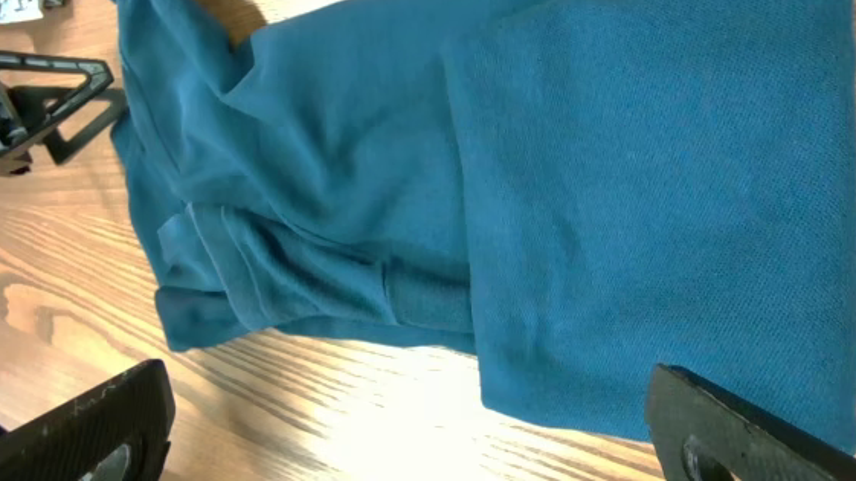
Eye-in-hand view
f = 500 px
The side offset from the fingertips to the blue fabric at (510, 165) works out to 3.9 centimeters right.
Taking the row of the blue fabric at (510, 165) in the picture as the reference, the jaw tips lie below it.
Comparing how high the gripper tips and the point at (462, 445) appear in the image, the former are higher.
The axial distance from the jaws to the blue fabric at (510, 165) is 13.5 centimeters.
